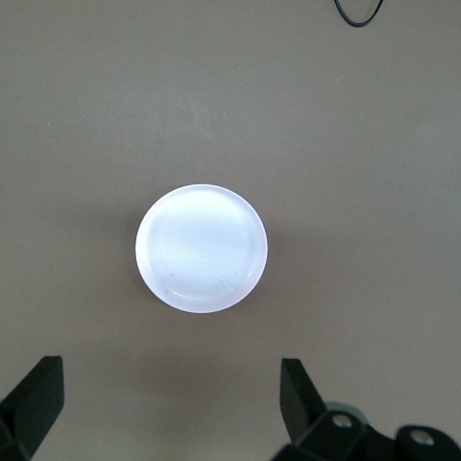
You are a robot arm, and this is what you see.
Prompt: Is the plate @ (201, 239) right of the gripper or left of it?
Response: right

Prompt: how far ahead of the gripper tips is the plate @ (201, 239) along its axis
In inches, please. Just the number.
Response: 14.4

